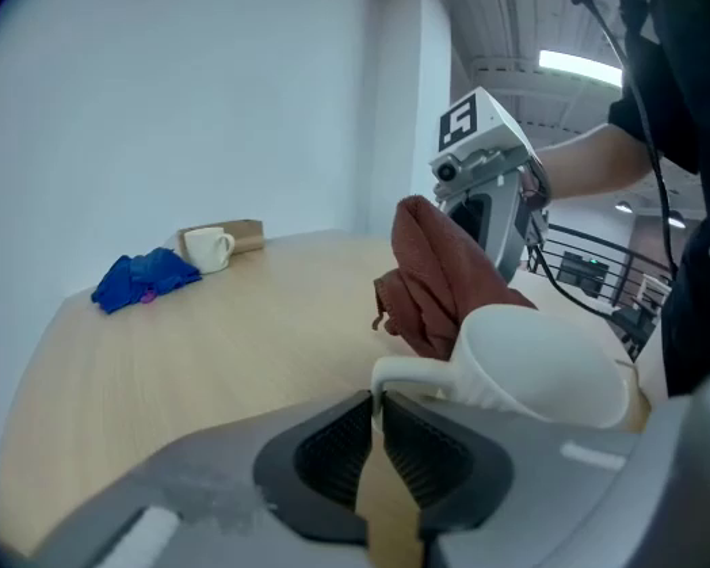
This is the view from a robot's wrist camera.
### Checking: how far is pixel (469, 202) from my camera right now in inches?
6.2 in

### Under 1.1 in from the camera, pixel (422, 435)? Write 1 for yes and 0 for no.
0

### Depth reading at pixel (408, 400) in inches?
3.5 in

